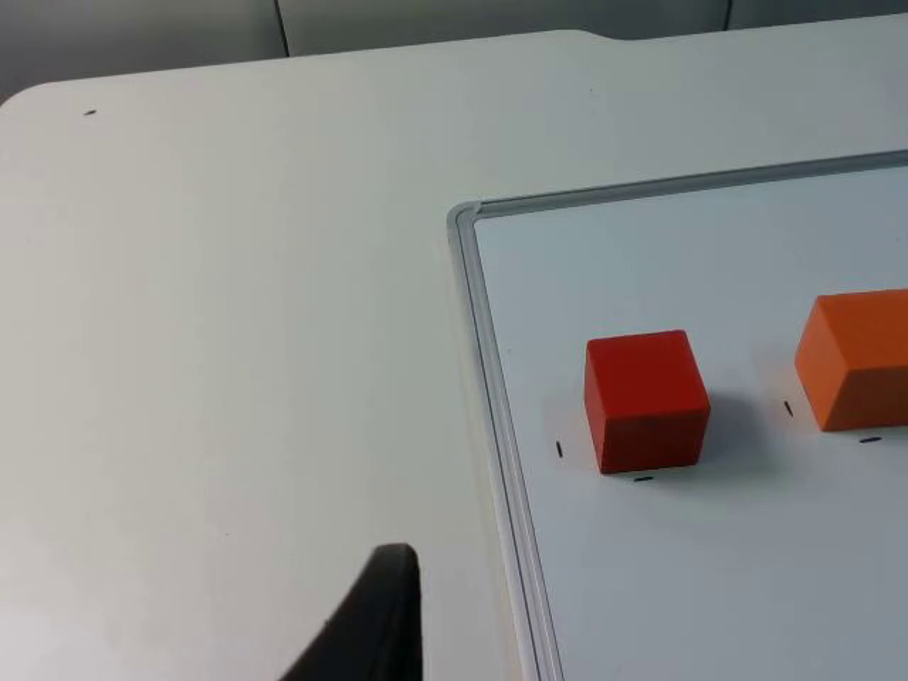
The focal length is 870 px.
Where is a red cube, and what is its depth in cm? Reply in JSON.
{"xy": [644, 393], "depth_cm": 40.9}
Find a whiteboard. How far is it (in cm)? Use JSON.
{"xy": [752, 563], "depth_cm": 40.7}
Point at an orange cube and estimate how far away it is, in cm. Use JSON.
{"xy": [853, 351], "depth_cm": 41.6}
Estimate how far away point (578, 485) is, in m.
0.441
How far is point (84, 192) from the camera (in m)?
0.635
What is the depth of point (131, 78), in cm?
73.9
